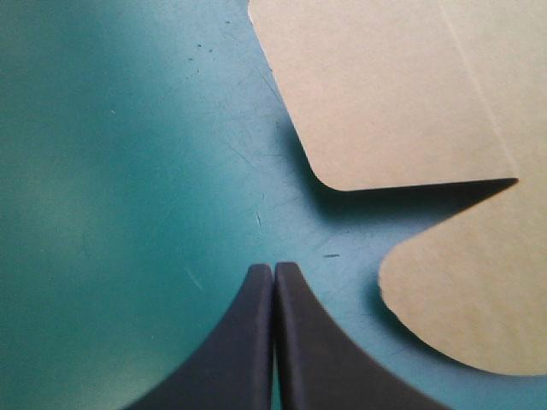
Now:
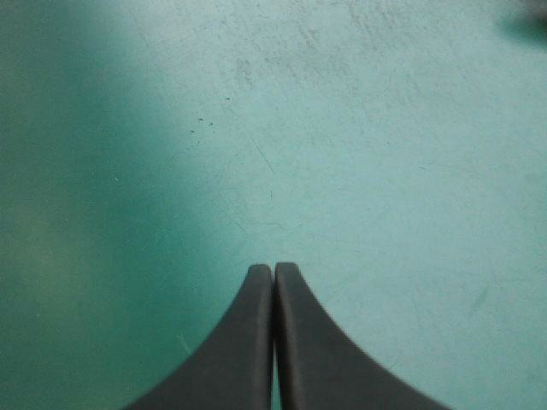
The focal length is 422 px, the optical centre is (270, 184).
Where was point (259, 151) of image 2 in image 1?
[263, 79]
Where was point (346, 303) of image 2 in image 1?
[356, 234]
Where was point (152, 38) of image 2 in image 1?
out of view
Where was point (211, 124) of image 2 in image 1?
[211, 50]
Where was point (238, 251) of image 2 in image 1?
[243, 184]
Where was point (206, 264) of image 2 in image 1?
[210, 197]
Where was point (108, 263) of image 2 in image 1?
[109, 198]
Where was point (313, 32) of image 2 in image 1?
out of view
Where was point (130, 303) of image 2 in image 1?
[134, 237]
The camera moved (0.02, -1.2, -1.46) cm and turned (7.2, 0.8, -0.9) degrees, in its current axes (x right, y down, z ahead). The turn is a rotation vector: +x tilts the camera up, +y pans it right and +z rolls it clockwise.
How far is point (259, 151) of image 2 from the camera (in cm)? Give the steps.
In image 1: (263, 79)
Lens distortion: small
Corrected for the turn = (263, 79) rotated by (-7.2, -0.8, 0.9) degrees = (259, 134)
Disparity in y = 134 - 151 = -17 px
Pixels from centre = 134 - 184 = -50 px
Depth = (focal length * move down - pixels from centre * move ahead) / disparity = (422 * (-1.2) - (-50) * (-1.46)) / (-17) = (-506.4 - 73) / (-17) = -579.4 / (-17) = 34.1 cm
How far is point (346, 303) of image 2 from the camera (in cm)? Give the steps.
In image 1: (356, 234)
Lens distortion: small
Corrected for the turn = (356, 234) rotated by (-7.2, -0.8, 0.9) degrees = (351, 290)
Disparity in y = 290 - 303 = -13 px
Pixels from centre = 290 - 184 = 106 px
Depth = (focal length * move down - pixels from centre * move ahead) / disparity = (422 * (-1.2) - 106 * (-1.46)) / (-13) = (-506.4 - (-154.76)) / (-13) = -351.64 / (-13) = 27.0 cm
